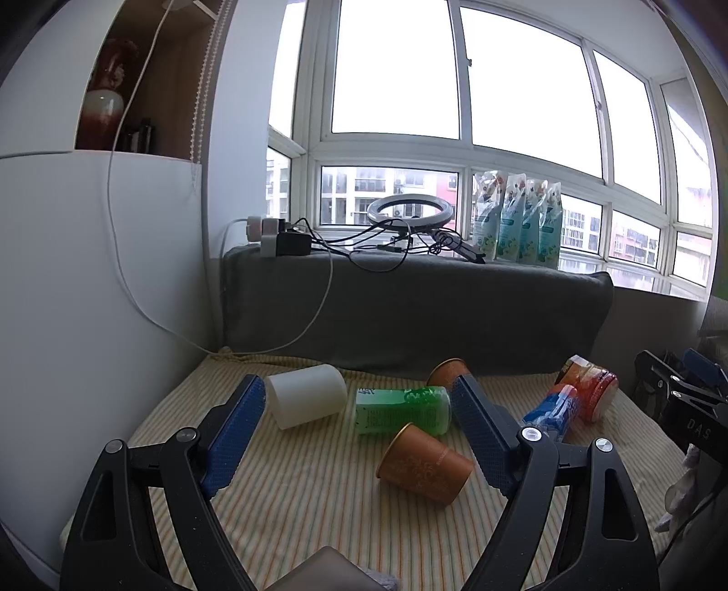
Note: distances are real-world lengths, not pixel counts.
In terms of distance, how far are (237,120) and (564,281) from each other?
810 millimetres

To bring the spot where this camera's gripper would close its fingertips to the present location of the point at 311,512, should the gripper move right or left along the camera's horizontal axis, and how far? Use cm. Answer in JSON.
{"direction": "left", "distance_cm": 4.6}

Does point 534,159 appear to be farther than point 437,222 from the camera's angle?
Yes

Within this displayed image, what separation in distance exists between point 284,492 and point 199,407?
0.20 m

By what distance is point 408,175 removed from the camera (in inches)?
45.81

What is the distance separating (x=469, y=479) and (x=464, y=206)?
3.766 feet

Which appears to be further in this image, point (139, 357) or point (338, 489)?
point (139, 357)

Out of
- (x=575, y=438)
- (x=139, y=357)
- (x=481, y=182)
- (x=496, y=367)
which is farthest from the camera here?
(x=481, y=182)

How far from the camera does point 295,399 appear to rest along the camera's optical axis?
318 mm

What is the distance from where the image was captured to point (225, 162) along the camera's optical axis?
0.52 m

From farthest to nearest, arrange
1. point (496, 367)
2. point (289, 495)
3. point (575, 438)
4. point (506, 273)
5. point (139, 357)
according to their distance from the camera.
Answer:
1. point (496, 367)
2. point (506, 273)
3. point (139, 357)
4. point (575, 438)
5. point (289, 495)

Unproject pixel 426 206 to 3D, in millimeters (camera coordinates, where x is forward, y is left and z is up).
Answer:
(840, -216, 307)

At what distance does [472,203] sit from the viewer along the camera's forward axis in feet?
3.75

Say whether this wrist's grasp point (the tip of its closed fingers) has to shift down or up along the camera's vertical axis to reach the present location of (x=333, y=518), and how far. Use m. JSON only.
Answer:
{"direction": "down", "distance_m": 0.175}

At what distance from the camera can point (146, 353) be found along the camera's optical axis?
35.6 centimetres

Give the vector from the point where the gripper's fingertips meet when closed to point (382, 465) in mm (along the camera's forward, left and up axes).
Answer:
(106, -23, -123)

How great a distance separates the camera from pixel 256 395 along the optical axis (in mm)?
105

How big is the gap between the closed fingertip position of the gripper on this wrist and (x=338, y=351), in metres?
0.39

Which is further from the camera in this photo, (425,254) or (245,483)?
(425,254)

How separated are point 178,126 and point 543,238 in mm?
894

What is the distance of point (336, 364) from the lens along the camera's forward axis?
513 millimetres

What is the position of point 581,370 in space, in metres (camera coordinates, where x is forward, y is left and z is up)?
(0.325, -0.347, -0.107)

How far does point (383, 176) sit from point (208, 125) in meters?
0.89

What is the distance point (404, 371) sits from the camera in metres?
0.50

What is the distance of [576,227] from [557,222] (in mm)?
869

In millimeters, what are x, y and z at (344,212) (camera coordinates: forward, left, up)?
(1244, 65, 416)

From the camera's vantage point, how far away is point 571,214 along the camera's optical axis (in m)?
1.10
